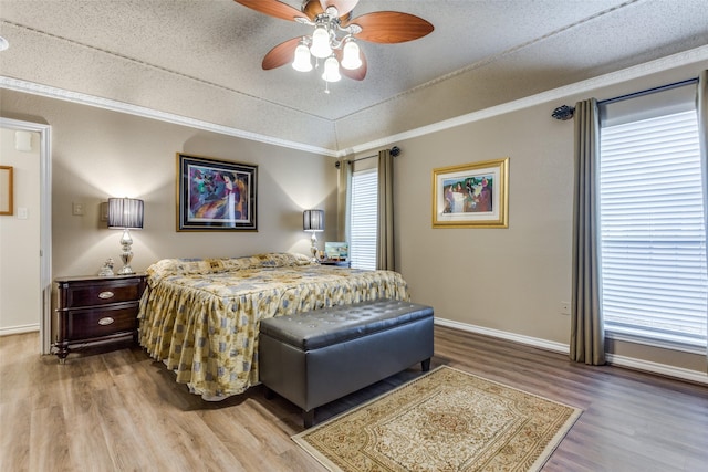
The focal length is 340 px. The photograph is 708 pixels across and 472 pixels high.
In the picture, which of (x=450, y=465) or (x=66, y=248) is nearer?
(x=450, y=465)

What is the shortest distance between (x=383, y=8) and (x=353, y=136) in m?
2.62

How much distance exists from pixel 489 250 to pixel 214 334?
299 centimetres

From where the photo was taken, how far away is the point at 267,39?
2830 millimetres

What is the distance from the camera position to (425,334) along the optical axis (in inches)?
109

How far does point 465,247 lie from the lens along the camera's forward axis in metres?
4.06

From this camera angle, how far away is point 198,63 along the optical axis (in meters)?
3.17

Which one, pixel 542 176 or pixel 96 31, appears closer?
pixel 96 31

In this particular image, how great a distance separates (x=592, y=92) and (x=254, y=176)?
3897 millimetres

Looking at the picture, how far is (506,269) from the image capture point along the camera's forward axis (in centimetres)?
370

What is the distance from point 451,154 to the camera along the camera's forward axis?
4184mm

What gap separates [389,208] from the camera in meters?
4.75

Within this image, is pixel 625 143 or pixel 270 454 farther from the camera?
pixel 625 143

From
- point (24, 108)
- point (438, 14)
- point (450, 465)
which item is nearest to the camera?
point (450, 465)

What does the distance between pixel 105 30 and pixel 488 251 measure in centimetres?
411

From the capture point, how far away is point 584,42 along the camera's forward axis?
9.01ft

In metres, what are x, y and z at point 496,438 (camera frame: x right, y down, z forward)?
(0.80, 1.14, 1.89)

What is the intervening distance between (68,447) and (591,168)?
4.20 meters

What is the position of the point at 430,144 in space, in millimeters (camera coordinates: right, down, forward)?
(1001, -1196, 4391)

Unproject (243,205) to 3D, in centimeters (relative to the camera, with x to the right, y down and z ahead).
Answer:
(-147, -41, 452)

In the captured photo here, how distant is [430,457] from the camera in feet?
5.69

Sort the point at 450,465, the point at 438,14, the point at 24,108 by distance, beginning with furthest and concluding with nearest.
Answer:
the point at 24,108, the point at 438,14, the point at 450,465

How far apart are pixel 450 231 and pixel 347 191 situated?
1.89m
